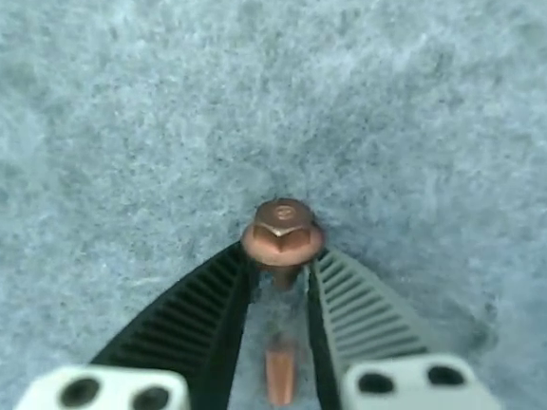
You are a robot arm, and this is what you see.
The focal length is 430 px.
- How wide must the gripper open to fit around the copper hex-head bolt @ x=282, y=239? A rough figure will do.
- 2cm
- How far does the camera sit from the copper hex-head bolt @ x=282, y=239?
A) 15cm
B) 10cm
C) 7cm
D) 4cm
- B)
